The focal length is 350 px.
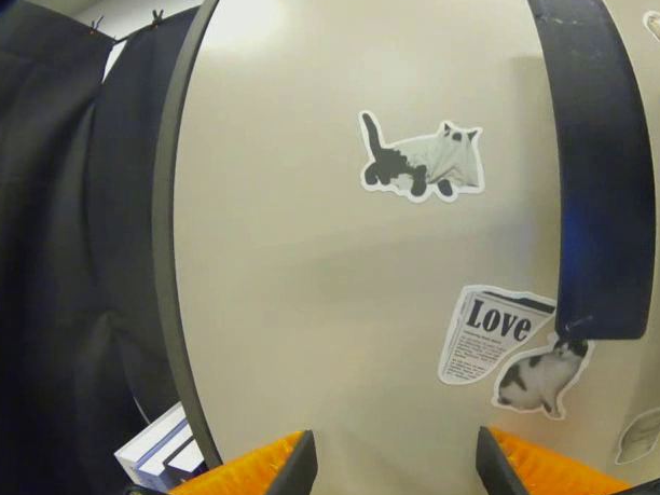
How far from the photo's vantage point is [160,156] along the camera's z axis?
0.166 m

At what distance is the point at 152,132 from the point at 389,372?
0.931m

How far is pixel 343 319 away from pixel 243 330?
0.050 m

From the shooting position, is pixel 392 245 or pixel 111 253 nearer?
pixel 392 245

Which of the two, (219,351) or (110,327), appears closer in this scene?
(219,351)

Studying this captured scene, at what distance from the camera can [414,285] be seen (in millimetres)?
130

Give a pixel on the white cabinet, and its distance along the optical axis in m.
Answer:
[355, 257], 0.136 m

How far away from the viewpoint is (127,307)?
0.796 meters

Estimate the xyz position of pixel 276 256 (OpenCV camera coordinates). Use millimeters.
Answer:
(-23, 4, 146)

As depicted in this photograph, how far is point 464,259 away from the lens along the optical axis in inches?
4.85

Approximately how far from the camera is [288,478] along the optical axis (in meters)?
0.103

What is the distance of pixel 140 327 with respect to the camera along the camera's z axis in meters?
0.800

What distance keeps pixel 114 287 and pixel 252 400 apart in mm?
831

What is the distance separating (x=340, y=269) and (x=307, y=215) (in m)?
0.028

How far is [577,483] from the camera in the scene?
0.066m

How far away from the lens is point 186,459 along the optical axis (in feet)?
0.908

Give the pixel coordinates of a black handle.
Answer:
[600, 169]

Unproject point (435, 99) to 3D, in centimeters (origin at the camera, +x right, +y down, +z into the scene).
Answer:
(3.9, -6.9, 12.3)

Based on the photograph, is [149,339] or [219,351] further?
[149,339]
